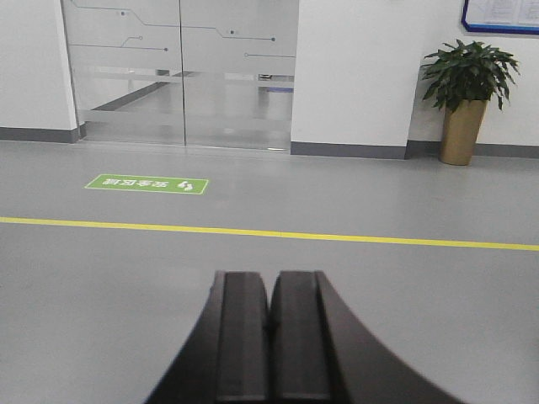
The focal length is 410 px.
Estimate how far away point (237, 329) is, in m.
0.103
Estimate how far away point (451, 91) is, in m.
3.173
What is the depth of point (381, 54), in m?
3.225
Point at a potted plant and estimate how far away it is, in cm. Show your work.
Pixel: (470, 71)
Endpoints: (443, 135), (482, 42)
Span in pixels = sqrt((482 - 443)**2 + (135 - 42)**2) = 101 px
Real span ~ 75.3 cm
Depth = focal length * real span / span in pixels = 410 * 75.3 / 101 = 305.7 cm
